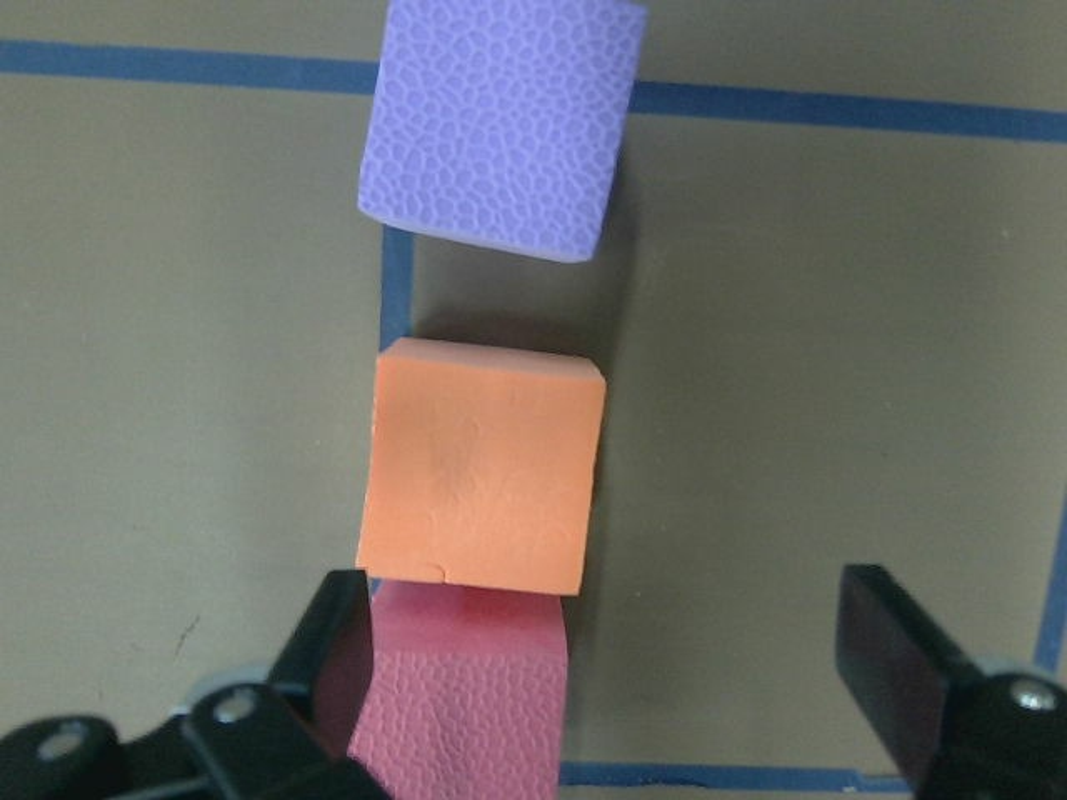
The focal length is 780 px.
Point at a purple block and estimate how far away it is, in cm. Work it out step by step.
Pixel: (502, 95)
Opposite edges: (375, 91), (620, 135)
Size in pixels = sqrt((620 - 375)^2 + (135 - 91)^2) = 249 px
Physical size ≈ 5.8 cm
Depth = focal length * physical size / size in pixels = 780 * 5.8 / 249 = 18.2 cm
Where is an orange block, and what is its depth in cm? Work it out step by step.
Pixel: (487, 432)
Opposite edges: (372, 455), (593, 478)
Size in pixels = sqrt((593 - 372)^2 + (478 - 455)^2) = 222 px
Physical size ≈ 5.8 cm
Depth = focal length * physical size / size in pixels = 780 * 5.8 / 222 = 20.4 cm
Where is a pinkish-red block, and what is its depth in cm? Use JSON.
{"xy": [460, 720], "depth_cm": 21.7}
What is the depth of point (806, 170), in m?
0.250
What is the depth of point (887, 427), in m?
0.266
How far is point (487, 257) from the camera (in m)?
0.251
